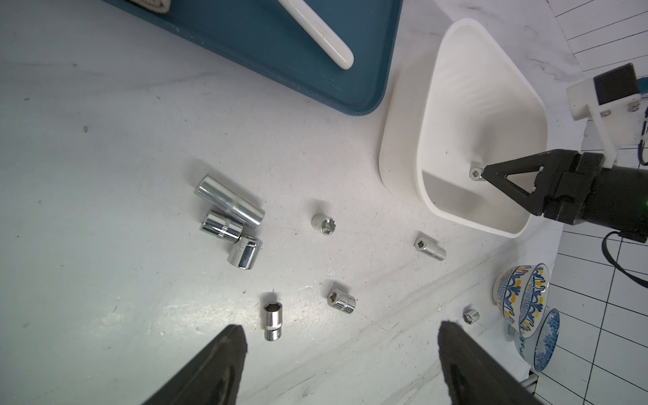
**Need the vertical delta between the gripper's pointing axis and the dark-blue tray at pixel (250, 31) in end-effector coordinates.**
4.6 inches up

**Side offset from my fingertips to the dark-blue tray?**
2.3 inches left

**Tell the distance of the fingers tips to the small socket at pixel (338, 298).**
5.2 inches

